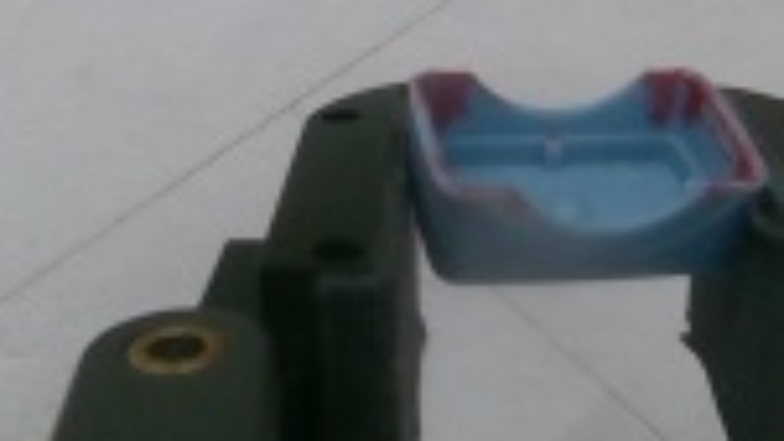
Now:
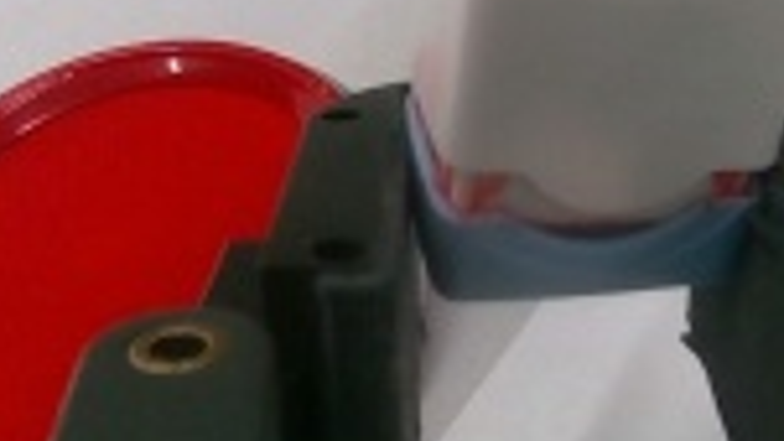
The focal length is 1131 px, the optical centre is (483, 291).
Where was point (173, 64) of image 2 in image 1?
out of view
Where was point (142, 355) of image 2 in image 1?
on the gripper
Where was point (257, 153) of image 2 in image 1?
out of view
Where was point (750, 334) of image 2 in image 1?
on the gripper
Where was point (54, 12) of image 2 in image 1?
out of view
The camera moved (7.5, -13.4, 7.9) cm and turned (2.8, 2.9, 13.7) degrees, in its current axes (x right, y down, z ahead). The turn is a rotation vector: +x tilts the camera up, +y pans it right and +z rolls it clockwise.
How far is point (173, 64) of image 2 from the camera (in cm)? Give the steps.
Same point in image 1: out of view, so can't triangulate
Estimated depth: about 17.0 cm
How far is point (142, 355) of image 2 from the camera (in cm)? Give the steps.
Same point in image 1: it moves with the camera, so can't triangulate
Estimated depth: about 7.5 cm
